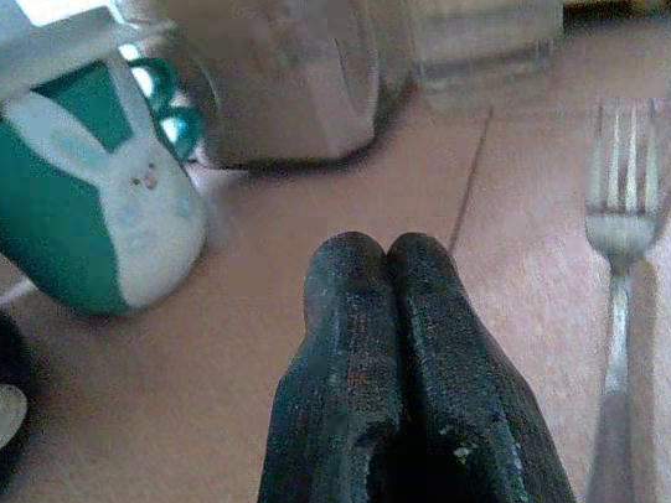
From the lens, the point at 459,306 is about 7.2 cm away.
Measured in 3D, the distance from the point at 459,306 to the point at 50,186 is 14.8 cm.
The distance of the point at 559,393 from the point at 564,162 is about 11.1 cm.
